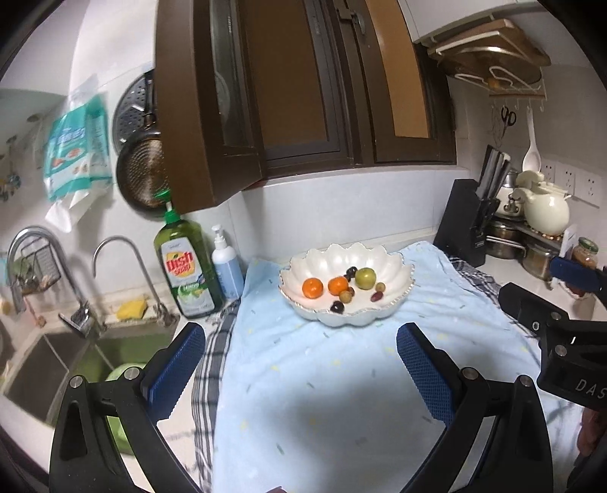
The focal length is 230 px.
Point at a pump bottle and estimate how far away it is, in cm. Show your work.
Position in the image: (227, 266)
Edge pixels: (214, 266), (238, 258)
Apparent span = sqrt((238 - 214)^2 + (266 - 258)^2) = 25 px
Actual span ≈ 5.7 cm
Distance from the camera = focal length * actual span / apparent span = 230 * 5.7 / 25 = 52.4 cm
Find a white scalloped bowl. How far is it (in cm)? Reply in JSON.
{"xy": [395, 266], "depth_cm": 50.6}
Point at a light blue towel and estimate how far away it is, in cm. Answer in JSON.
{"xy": [323, 379], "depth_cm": 31.9}
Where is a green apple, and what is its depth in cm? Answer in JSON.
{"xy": [365, 278], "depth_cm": 49.1}
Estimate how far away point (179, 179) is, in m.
0.236
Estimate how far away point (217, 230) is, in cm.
48.8
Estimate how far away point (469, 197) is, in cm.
45.7
